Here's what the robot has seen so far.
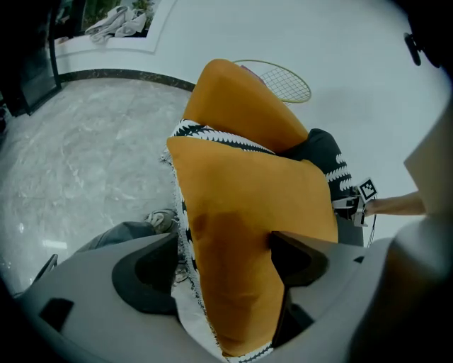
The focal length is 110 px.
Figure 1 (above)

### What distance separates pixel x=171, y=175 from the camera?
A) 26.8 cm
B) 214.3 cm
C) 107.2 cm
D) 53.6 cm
D

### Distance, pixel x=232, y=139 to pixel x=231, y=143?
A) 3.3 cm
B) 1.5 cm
B

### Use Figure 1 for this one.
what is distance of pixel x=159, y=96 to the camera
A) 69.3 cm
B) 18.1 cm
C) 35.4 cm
A

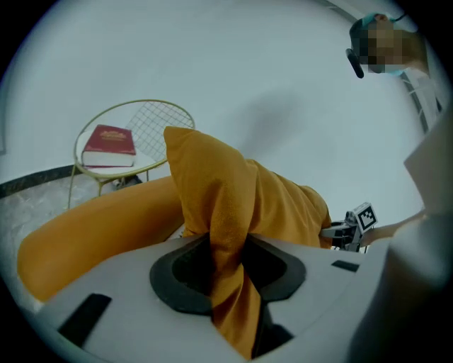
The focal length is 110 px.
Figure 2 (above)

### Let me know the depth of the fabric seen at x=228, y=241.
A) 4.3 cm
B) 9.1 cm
B

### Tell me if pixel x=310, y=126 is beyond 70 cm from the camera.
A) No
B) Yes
A

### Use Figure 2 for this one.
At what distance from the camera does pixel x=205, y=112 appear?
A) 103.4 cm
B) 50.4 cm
B

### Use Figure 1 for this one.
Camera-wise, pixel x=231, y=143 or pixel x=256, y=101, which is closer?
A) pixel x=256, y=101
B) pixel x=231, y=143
A

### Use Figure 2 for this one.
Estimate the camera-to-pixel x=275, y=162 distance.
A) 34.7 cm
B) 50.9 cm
B

